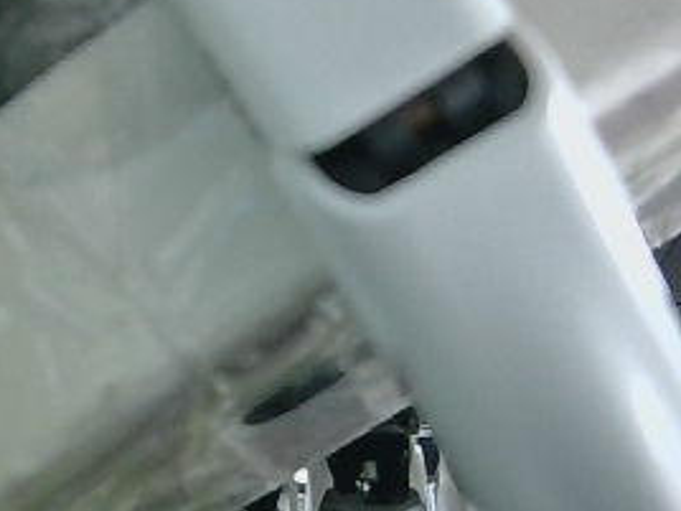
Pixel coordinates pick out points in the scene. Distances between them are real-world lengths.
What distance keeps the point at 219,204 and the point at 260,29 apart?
0.03 meters

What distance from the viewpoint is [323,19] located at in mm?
86

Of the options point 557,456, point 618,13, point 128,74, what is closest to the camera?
point 557,456

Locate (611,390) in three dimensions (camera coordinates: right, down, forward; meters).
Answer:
(0.017, 0.009, 0.077)

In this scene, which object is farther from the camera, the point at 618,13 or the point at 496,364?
the point at 618,13

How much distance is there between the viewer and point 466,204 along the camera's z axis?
81 millimetres

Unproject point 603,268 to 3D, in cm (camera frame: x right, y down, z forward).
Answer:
(1.7, 0.1, 8.0)

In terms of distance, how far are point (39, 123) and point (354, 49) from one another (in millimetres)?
50

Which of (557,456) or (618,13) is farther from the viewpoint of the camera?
(618,13)

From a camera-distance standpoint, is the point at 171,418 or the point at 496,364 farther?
the point at 171,418

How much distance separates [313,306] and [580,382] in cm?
3.6

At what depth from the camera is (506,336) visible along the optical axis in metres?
0.08

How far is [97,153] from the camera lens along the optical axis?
0.12 metres

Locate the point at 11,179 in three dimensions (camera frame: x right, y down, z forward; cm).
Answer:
(-3.5, -0.8, 12.3)

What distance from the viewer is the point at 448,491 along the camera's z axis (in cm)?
17.5

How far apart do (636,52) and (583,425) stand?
36mm

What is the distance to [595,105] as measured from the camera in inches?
3.75

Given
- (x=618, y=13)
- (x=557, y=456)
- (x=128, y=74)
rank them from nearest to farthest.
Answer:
(x=557, y=456), (x=618, y=13), (x=128, y=74)

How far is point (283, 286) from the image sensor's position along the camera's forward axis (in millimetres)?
110

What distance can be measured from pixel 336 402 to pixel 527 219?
1.95 inches

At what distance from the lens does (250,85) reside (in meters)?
0.09

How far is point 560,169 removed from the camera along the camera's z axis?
8.1cm
